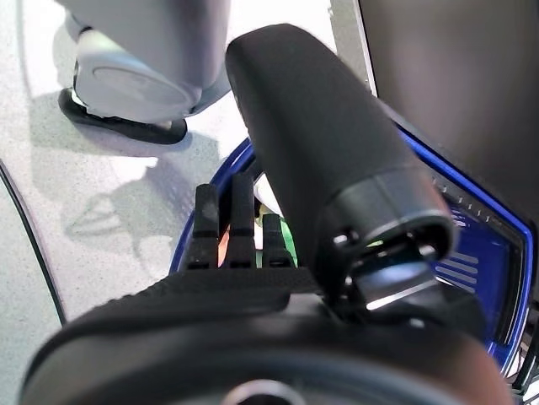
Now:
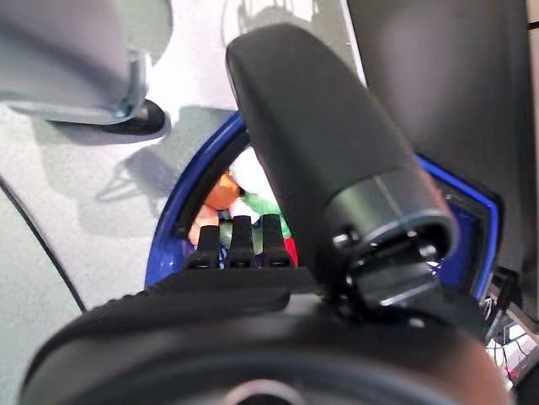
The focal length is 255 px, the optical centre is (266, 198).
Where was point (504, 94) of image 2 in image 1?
[532, 122]
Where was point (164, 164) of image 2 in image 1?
[180, 175]
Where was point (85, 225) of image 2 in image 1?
[86, 232]
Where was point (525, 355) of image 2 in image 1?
out of view
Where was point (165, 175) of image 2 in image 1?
[179, 187]
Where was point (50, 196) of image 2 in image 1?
[54, 197]
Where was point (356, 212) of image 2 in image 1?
moved
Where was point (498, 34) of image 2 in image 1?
[525, 65]
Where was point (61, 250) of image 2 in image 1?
[54, 257]
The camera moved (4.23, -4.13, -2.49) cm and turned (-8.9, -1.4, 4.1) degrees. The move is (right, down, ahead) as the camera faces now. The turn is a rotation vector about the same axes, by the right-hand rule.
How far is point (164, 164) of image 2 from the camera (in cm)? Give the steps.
In image 1: (180, 175)
Lens distortion: small
Corrected for the turn = (180, 175) rotated by (8.9, 1.4, -4.1) degrees = (182, 141)
Parallax in y = 141 − 164 = -23 px
Pixels from centre = 141 − 198 = -57 px
Depth = (focal length × move down − pixels from centre × move ahead) / parallax = (255 × (-4.13) − (-57) × (-2.49)) / (-23) = (-1053.15 − 141.93) / (-23) = -1195.08 / (-23) = 52.0 cm
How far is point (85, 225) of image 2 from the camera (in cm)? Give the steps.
In image 1: (86, 232)
Lens distortion: small
Corrected for the turn = (86, 232) rotated by (8.9, 1.4, -4.1) degrees = (99, 204)
Parallax in y = 204 − 225 = -21 px
Pixels from centre = 204 − 198 = 6 px
Depth = (focal length × move down − pixels from centre × move ahead) / parallax = (255 × (-4.13) − 6 × (-2.49)) / (-21) = (-1053.15 − (-14.94)) / (-21) = -1038.21 / (-21) = 49.4 cm
